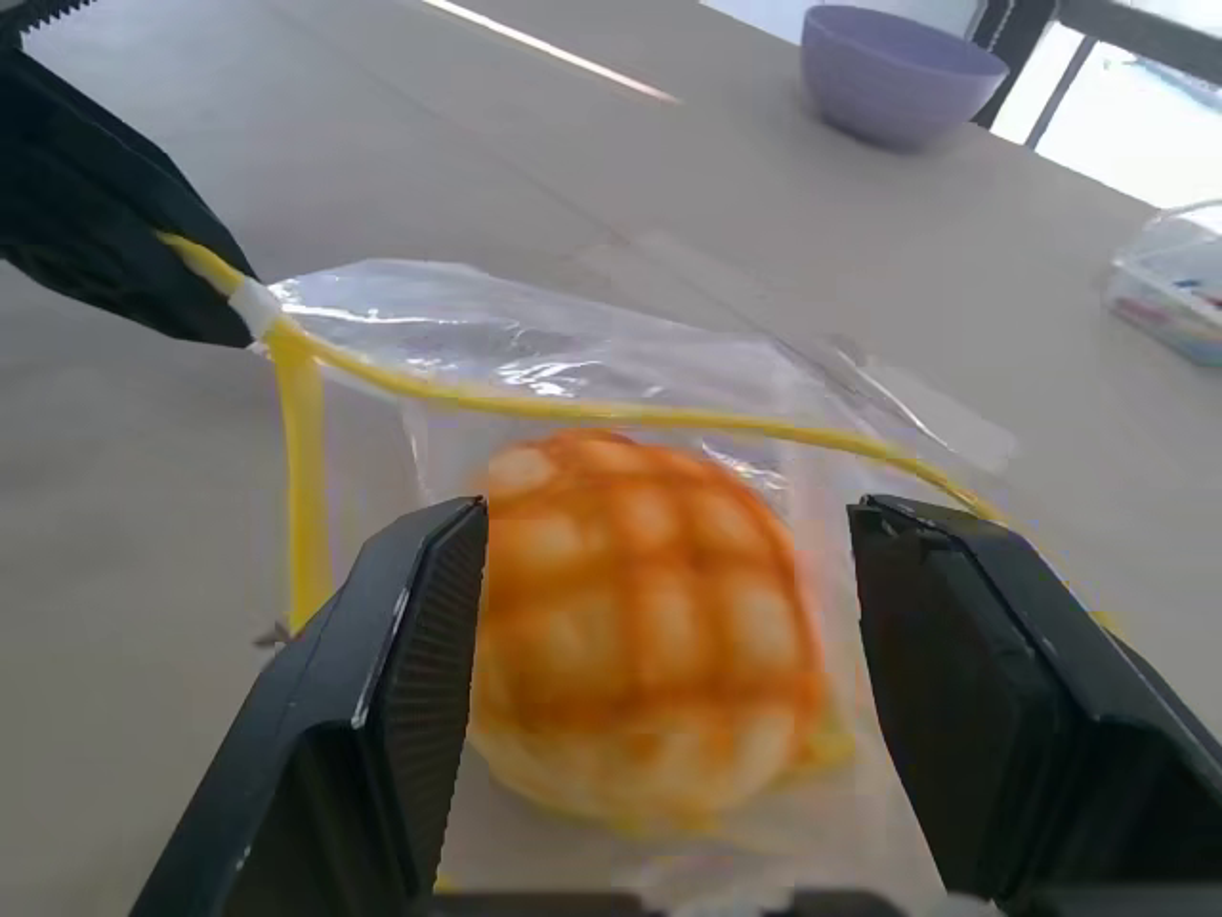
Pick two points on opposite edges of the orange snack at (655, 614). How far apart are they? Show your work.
Real size: about 7.6 cm
Edges: (641, 822), (668, 448)
Size in the image = sqrt((668 - 641)^2 + (822 - 448)^2) = 375 px
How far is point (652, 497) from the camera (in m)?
0.149
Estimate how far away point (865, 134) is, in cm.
48.4
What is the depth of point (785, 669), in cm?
13.5
